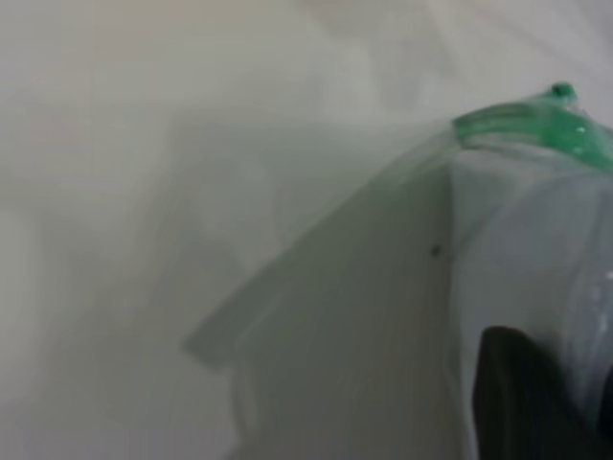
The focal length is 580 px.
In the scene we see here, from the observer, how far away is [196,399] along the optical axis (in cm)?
14.8

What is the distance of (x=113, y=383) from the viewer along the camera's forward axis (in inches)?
5.43

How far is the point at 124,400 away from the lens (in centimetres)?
13.8
